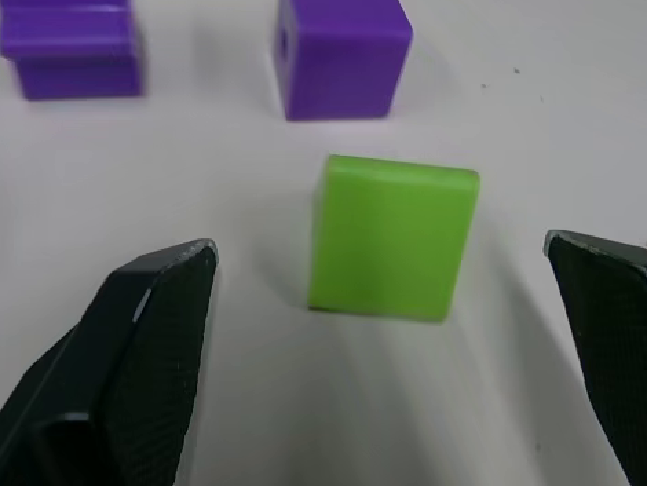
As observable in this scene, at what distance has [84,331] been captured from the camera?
0.066m

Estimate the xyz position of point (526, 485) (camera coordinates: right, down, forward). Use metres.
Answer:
(0.041, 0.049, 0.110)

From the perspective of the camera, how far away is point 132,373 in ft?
0.213

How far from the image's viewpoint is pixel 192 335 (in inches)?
3.57

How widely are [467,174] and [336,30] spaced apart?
63 millimetres

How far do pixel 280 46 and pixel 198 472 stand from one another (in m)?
0.124

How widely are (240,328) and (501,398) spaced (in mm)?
59

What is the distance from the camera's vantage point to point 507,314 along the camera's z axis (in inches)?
5.22

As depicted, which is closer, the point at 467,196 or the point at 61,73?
the point at 467,196

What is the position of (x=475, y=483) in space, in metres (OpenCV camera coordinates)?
(0.030, 0.048, 0.109)

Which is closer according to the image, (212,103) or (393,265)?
(393,265)

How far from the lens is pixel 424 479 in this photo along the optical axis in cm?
10.8

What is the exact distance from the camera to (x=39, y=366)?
6.4 cm

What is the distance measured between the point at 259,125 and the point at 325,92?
2.3 cm

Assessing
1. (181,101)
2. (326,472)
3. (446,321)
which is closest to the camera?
(326,472)

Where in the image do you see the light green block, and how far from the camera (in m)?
(390, 237), 0.114 m

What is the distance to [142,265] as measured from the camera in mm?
80

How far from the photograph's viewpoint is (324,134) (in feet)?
0.544
